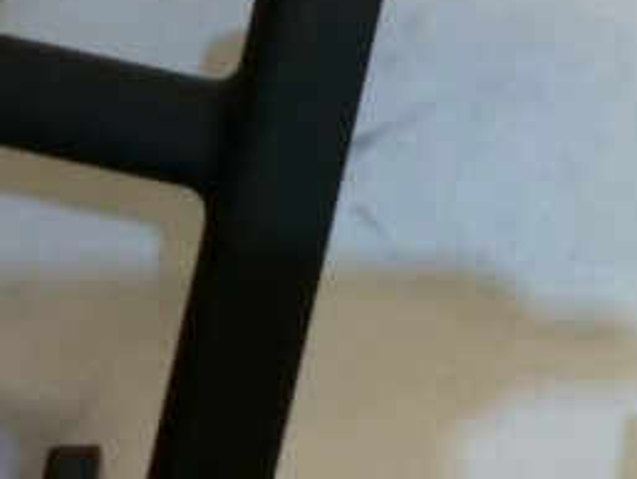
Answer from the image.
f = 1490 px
Please tell me the depth of pixel <447, 420> as seen from the camera. [m] Just the number.
0.247
At what distance from the camera does pixel <568, 475> appear, in m? Just the number.
0.247
Is the gap between the camera and pixel <563, 318> smaller than 0.4 meters? Return a boolean.
true
depth from camera for pixel <467, 251>
[m] Just the number.
0.248
Determine the distance from pixel <467, 251> to pixel <563, 318>. [m] Just the number.
0.019
Tell me the distance from the camera to pixel <80, 296>. [m] Just the number.
0.246
Let me know the depth of pixel <221, 53>. [m] Just the number.
0.247
Give me the depth of pixel <95, 199>. [m] Just the number.
0.246
